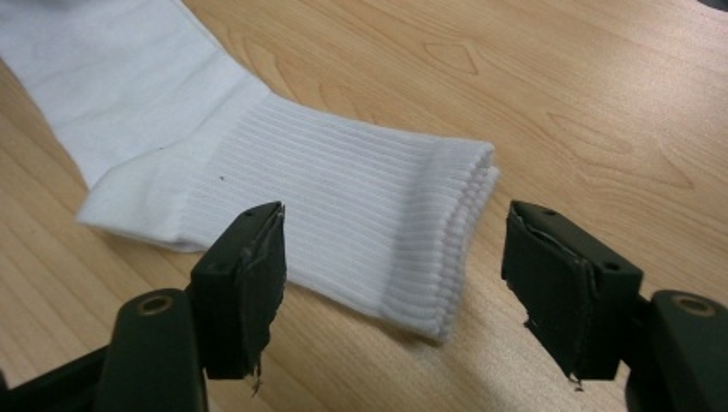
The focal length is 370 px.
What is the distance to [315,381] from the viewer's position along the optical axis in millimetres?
125

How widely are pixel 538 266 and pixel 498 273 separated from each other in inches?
2.42

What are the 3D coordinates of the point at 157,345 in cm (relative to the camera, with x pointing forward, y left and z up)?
(5.6, 3.1, -2.1)

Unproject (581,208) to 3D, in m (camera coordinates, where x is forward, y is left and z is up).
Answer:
(0.146, -0.086, -0.001)

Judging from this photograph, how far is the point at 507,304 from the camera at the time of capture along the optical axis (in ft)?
0.435

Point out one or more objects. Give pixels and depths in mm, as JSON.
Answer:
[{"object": "cuff", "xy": [404, 232], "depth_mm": 129}]

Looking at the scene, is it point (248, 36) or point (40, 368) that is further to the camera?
point (248, 36)

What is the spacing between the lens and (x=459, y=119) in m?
0.166

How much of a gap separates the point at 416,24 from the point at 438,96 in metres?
0.048

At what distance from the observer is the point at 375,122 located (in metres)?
0.167

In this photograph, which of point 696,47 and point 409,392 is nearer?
point 409,392

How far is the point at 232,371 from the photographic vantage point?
0.066m

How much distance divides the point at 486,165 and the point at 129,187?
0.129 metres

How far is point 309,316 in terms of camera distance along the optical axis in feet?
0.440

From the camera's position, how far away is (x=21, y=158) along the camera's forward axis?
169mm

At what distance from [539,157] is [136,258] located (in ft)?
0.555

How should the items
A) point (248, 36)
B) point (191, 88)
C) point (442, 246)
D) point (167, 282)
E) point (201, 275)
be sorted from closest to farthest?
point (201, 275), point (442, 246), point (167, 282), point (191, 88), point (248, 36)

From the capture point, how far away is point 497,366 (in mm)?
125
